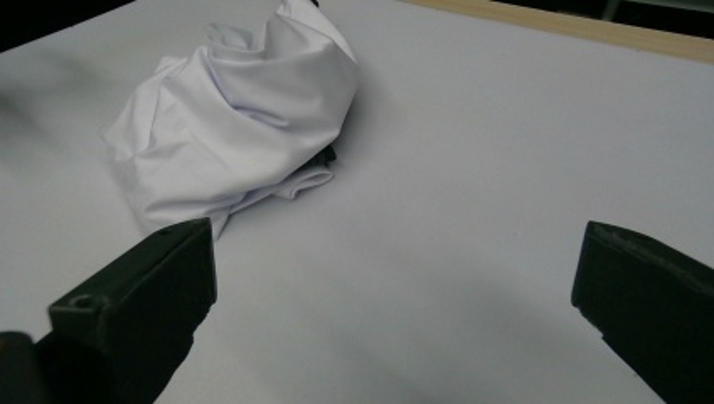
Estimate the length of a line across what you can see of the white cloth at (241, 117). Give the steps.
Actual span ~ 18.2 cm
Edges: (119, 181), (353, 59)
Apparent span = sqrt((353 - 119)**2 + (181 - 59)**2) = 264 px
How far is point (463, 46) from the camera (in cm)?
34.7
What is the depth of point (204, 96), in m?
0.224
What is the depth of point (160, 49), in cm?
40.8
